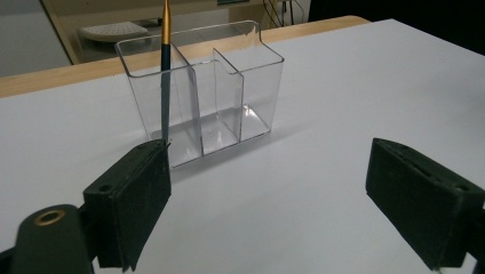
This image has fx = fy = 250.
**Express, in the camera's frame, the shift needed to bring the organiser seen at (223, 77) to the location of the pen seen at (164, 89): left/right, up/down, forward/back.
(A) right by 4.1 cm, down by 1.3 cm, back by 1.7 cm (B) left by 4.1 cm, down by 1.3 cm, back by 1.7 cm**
(B) left by 4.1 cm, down by 1.3 cm, back by 1.7 cm

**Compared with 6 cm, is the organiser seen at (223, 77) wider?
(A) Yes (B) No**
(A) Yes

